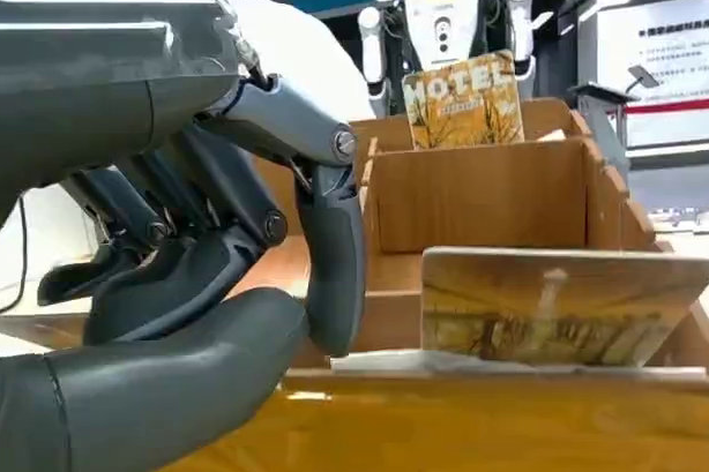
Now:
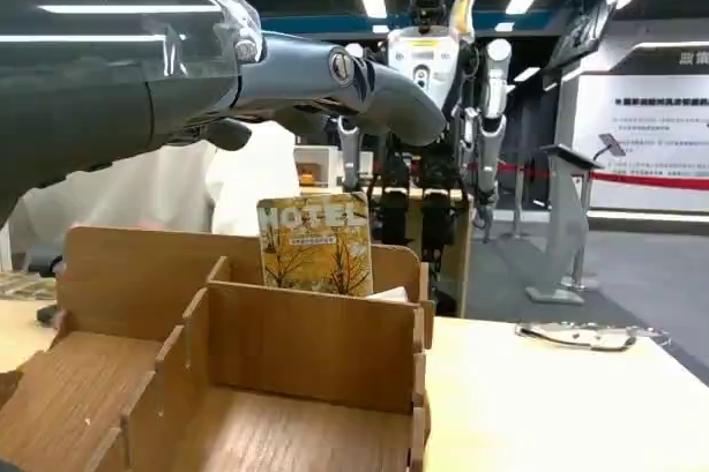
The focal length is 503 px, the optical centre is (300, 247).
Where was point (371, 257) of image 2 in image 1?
[520, 113]
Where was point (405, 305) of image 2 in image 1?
[570, 140]
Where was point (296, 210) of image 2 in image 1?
[441, 80]
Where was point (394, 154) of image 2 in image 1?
hidden
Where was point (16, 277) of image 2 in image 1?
hidden
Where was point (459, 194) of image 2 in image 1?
hidden
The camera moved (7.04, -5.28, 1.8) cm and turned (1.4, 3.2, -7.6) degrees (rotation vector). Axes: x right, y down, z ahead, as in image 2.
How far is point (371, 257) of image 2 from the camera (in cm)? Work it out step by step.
Same point in image 1: (520, 113)
Lens distortion: small
Corrected for the turn = (520, 113) rotated by (-1.4, -3.2, 7.6) degrees = (501, 156)
Parallax in x = 501 - 371 = 130 px
Pixels from centre = 501 - 300 = 201 px
Depth = (focal length * move right - pixels from centre * move ahead) / parallax = (503 * 7.04 - 201 * 1.8) / 130 = (3541.12 - 361.8) / 130 = 3179.32 / 130 = 24.5 cm
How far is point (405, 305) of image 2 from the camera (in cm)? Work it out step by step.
Same point in image 1: (570, 140)
Lens distortion: small
Corrected for the turn = (570, 140) rotated by (-1.4, -3.2, 7.6) degrees = (544, 189)
Parallax in x = 544 - 405 = 139 px
Pixels from centre = 544 - 300 = 244 px
Depth = (focal length * move right - pixels from centre * move ahead) / parallax = (503 * 7.04 - 244 * 1.8) / 139 = (3541.12 - 439.2) / 139 = 3101.92 / 139 = 22.3 cm
